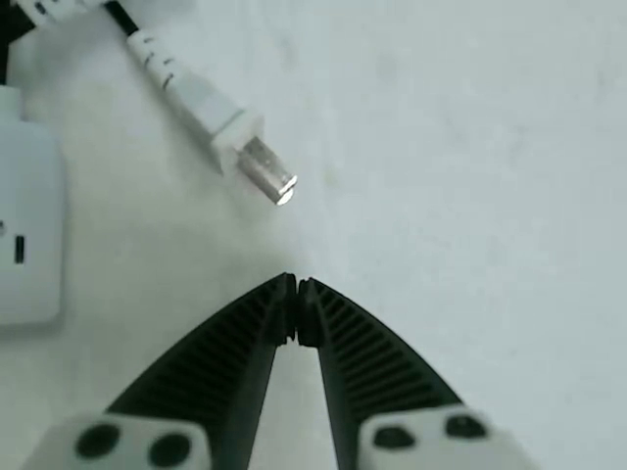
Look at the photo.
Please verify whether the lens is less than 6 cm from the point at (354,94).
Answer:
Nope
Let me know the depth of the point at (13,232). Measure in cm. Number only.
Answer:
9.8
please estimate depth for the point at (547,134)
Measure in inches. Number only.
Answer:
4.9
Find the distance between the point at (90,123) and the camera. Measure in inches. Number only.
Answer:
4.5
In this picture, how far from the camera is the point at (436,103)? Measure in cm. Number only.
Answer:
11.9
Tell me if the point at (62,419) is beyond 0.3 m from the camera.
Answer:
Nope
